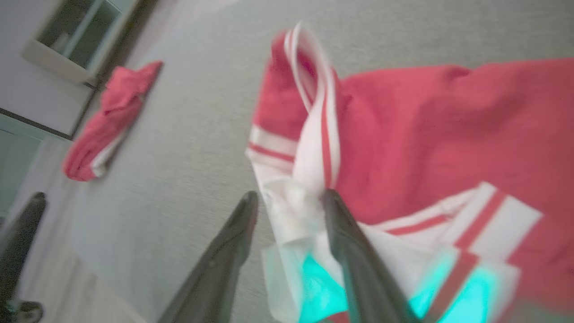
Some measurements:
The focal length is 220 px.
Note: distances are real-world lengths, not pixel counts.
<question>Can you estimate how far the spot at pixel (136,250) is from the spot at pixel (55,37)?</question>
<answer>83.0 in</answer>
<question>Of the spot at pixel (244,285) and the spot at pixel (66,88), which has the smaller depth?</question>
<answer>the spot at pixel (244,285)</answer>
<question>Any idea how far the spot at pixel (66,26) is from the spot at pixel (66,88)?</question>
<answer>16.6 in</answer>
<question>Tell me how far into the scene the spot at pixel (132,80) sits, measured from the camera.</question>
<answer>13.8 in</answer>
<question>Which sits in front relative to the camera, the spot at pixel (55,37) or the spot at pixel (136,250)?</question>
<answer>the spot at pixel (136,250)</answer>
